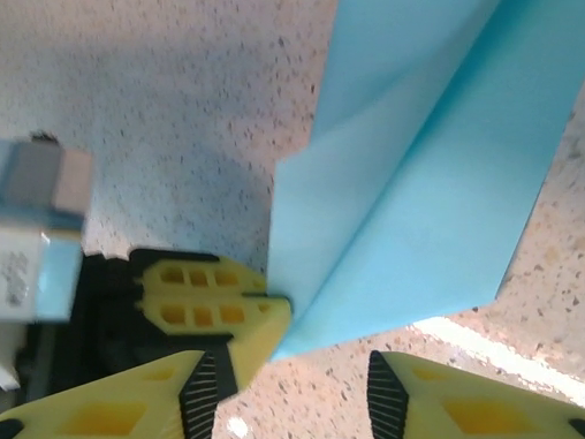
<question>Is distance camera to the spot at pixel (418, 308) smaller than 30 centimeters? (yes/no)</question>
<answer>Yes.</answer>
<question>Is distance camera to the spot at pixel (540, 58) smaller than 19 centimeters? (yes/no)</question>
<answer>Yes.</answer>
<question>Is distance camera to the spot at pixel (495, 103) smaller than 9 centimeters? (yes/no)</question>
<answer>No.</answer>
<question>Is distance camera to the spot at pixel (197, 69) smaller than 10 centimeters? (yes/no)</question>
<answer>No.</answer>
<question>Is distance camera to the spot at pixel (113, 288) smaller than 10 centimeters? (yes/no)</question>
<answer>No.</answer>
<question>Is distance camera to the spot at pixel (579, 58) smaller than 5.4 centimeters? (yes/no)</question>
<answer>No.</answer>
